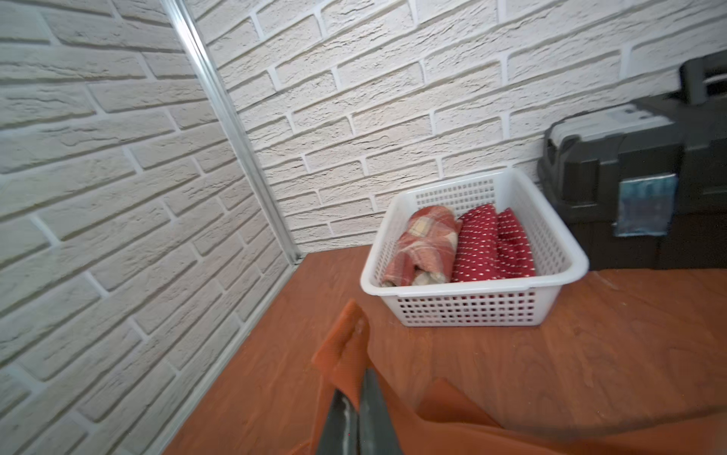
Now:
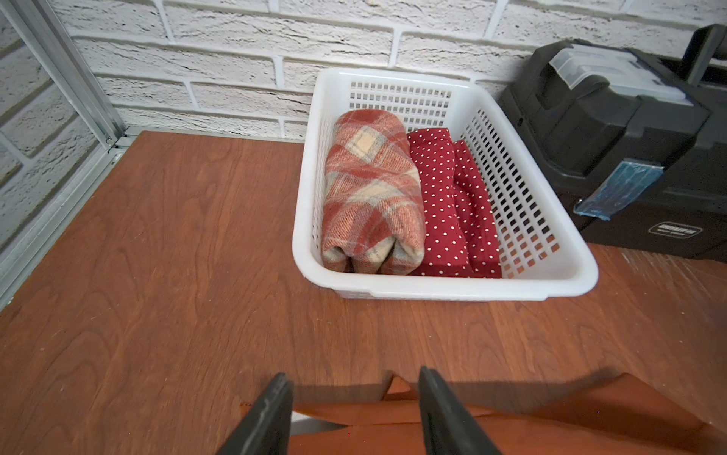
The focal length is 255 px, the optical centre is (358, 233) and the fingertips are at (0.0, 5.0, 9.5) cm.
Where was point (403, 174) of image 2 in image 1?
[440, 237]
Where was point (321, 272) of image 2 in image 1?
[374, 288]
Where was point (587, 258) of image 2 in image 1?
[577, 254]
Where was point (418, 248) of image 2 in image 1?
[435, 271]
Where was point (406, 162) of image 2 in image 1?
[447, 231]
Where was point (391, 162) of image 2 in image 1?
[437, 233]
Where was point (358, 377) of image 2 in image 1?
[413, 378]
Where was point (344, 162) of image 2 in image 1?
[405, 239]
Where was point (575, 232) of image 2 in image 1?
[570, 239]
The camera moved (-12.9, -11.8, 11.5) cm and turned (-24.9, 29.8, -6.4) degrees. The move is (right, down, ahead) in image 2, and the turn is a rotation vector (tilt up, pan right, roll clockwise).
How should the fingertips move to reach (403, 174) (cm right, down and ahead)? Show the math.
Match in image 1: (440, 237)
Lens distortion: small
Corrected for the turn = (440, 237) rotated by (24.9, -29.8, 6.4) degrees = (309, 121)
Parallax in x = 309 − 403 = -94 px
Pixels from centre = 309 − 358 = -49 px
Depth = (focal length × move right − pixels from centre × move ahead) ÷ parallax = (255 × (-12.9) − (-49) × 11.5) ÷ (-94) = (-3289.5 − (-563.5)) ÷ (-94) = -2726 ÷ (-94) = 29.0 cm
Right of the camera ≈ 5.2 cm
Down from the camera ≈ -6.3 cm
From the fingertips = (right, down, depth) − fingertips = (5.2, -6.3, 29.0) − (0.0, 5.0, 9.5) = (5.2, -11.3, 19.5) cm
Would closing now pinch that exact spot? no
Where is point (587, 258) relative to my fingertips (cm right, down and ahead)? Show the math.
Match in image 1: (577, 254)
Lens distortion: small
Corrected for the turn = (577, 254) rotated by (24.9, -29.8, 6.4) degrees = (413, 159)
Parallax in x = 413 − 587 = -174 px
Pixels from centre = 413 − 358 = 55 px
Depth = (focal length × move right − pixels from centre × move ahead) ÷ parallax = (255 × (-12.9) − 55 × 11.5) ÷ (-174) = (-3289.5 − 632.5) ÷ (-174) = -3922 ÷ (-174) = 22.5 cm
Right of the camera ≈ 20.3 cm
Down from the camera ≈ 2.0 cm
From the fingertips = (right, down, depth) − fingertips = (20.3, 2.0, 22.5) − (0.0, 5.0, 9.5) = (20.3, -3.0, 13.0) cm
Would closing now pinch that exact spot? no
